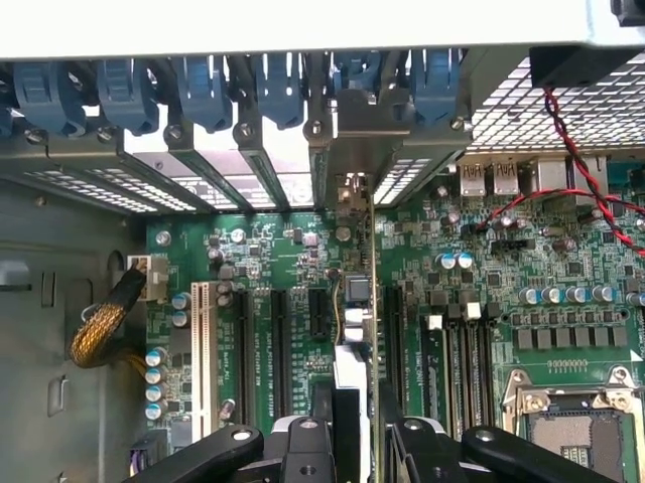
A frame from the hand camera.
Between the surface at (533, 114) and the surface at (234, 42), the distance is 12.0 centimetres.
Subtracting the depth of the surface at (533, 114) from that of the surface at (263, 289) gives 7.3 centimetres.
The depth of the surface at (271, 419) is 21.3 centimetres.
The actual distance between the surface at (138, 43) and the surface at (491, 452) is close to 11.1 centimetres.
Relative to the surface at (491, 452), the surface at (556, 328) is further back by 12.8 centimetres.
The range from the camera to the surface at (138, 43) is 7.4 centimetres.
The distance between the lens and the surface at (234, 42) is 7.4 centimetres.
